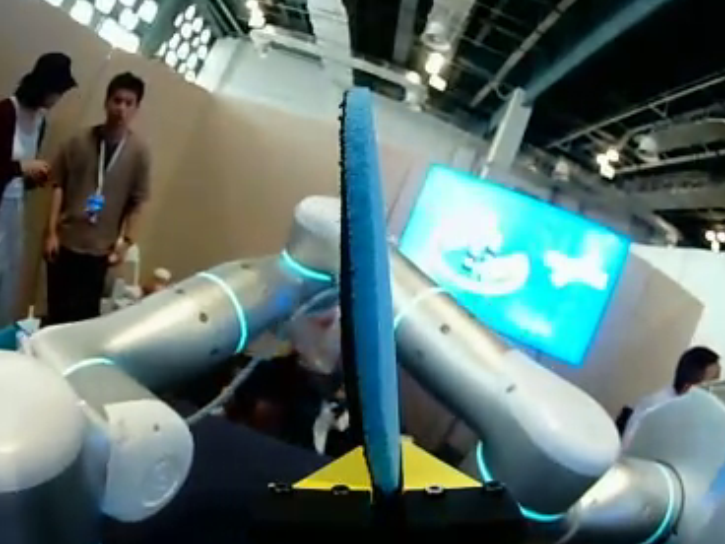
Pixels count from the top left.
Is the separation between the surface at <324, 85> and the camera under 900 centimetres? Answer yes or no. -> Yes.
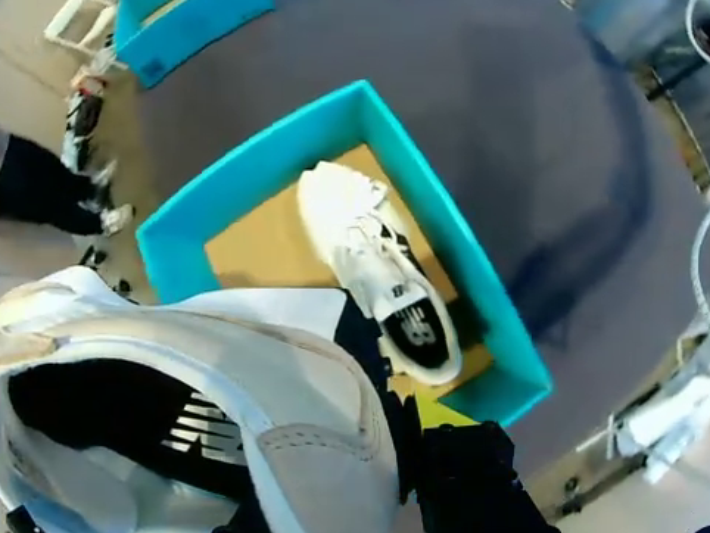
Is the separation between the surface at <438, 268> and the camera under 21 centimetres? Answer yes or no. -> No.
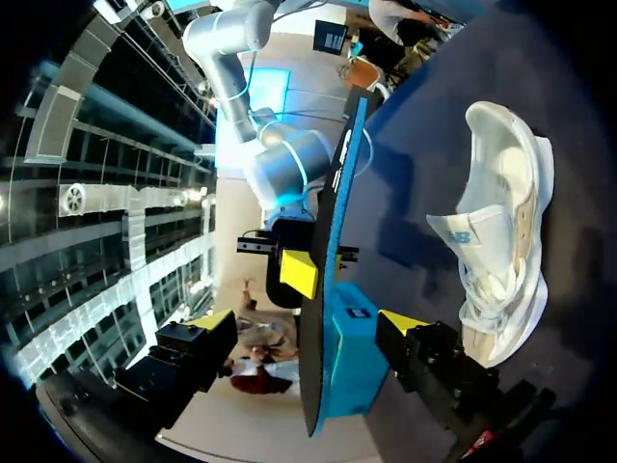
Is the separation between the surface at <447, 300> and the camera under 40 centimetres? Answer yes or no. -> Yes.
